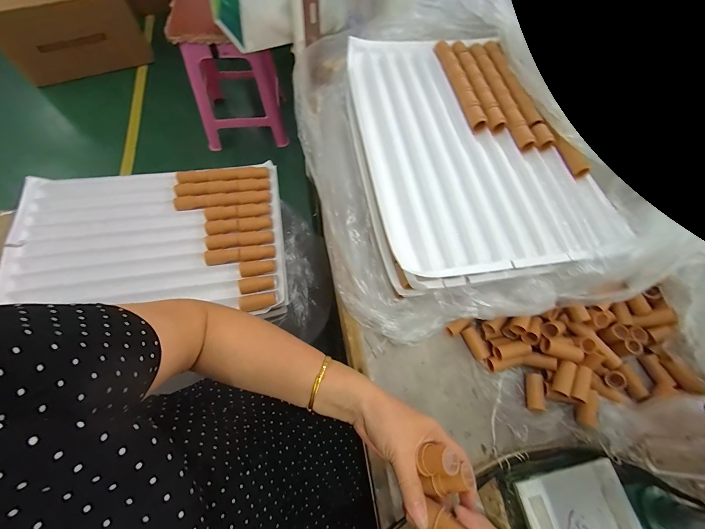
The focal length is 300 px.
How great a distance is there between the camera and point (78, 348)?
17.3 cm

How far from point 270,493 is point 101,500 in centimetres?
22.7

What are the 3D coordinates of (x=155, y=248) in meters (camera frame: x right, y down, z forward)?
(-0.349, -0.028, 0.530)

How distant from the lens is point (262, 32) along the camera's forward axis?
1.660ft

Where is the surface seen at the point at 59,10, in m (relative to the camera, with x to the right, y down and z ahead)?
(-1.346, -1.170, 1.376)

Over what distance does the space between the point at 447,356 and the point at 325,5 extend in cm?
64.2

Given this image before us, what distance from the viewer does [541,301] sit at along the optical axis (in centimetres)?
34.6

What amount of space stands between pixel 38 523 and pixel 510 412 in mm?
449

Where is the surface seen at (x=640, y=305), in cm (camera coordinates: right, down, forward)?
(41.7, 5.9, 43.4)

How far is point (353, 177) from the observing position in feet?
1.590

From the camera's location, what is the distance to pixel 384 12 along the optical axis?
0.537 m

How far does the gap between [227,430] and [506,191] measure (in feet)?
1.583

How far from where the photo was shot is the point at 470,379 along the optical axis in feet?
1.400

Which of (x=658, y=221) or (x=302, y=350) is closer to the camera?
(x=302, y=350)

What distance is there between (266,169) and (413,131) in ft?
0.966

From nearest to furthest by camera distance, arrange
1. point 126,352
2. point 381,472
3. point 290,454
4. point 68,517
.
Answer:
point 68,517 → point 126,352 → point 381,472 → point 290,454

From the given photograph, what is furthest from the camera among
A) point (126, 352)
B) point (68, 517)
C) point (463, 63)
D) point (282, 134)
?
point (282, 134)

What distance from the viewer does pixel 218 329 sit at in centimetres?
31.5

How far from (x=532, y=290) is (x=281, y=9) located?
0.573 m

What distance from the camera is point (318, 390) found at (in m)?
0.315

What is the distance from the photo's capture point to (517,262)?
14.19 inches

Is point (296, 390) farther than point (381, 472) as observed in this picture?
No

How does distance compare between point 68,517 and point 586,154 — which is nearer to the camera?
point 68,517
